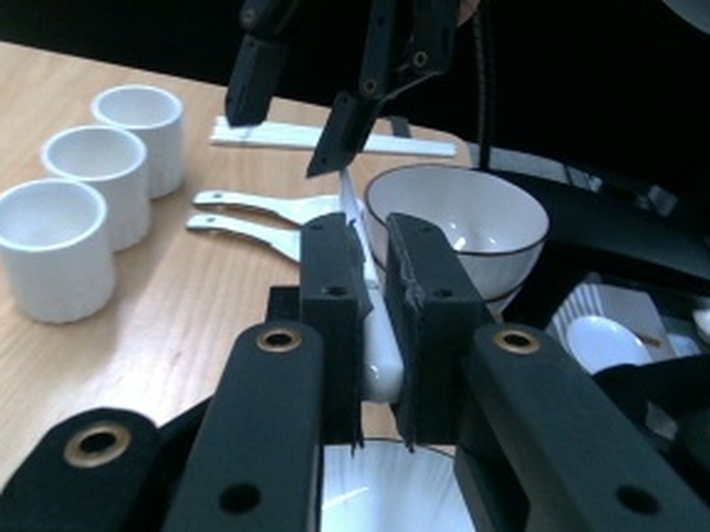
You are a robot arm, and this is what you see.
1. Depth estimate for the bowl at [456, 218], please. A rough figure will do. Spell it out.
Thirty-nine centimetres.
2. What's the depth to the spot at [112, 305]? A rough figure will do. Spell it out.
Thirty-four centimetres.
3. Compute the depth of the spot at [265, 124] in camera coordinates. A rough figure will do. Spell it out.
Fifty-two centimetres.
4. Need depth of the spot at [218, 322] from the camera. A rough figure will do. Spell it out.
Thirty-five centimetres.
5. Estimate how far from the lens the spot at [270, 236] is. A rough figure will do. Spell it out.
Forty centimetres.
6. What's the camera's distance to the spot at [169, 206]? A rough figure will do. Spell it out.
Forty-two centimetres.
